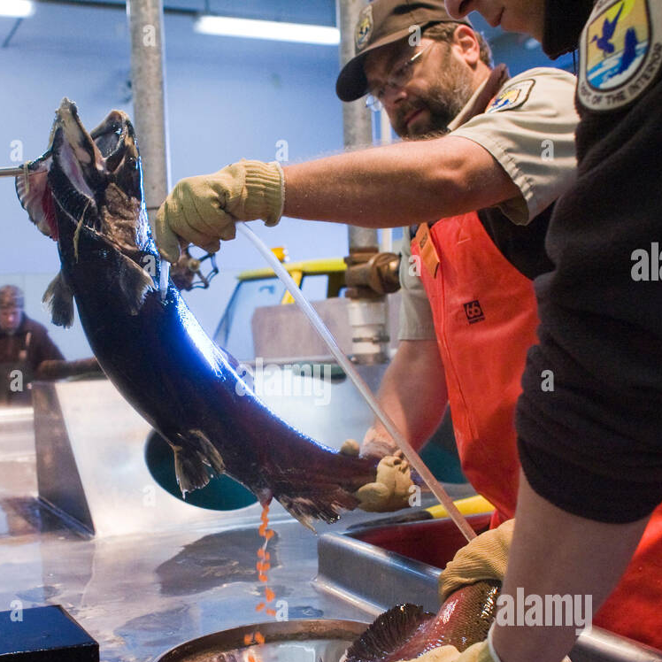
> Tell me the distance from the viewpoint to the clear plastic tube. Answer in a sentence.
The clear plastic tube lies at roughly 1.51 m from the camera.
